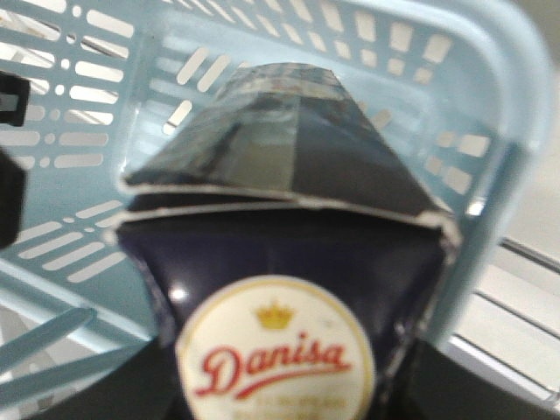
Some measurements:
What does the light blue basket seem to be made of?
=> Plastic
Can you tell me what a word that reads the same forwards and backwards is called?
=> A word that reads the same in both directions is called a palindrome.
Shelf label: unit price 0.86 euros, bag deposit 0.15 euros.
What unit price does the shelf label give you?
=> The unit price is 0.86 euros.
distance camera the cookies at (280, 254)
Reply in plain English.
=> That's 64 millimeters.
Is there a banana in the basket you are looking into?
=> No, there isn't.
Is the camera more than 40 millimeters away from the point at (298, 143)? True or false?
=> True
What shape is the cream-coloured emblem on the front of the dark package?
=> Round
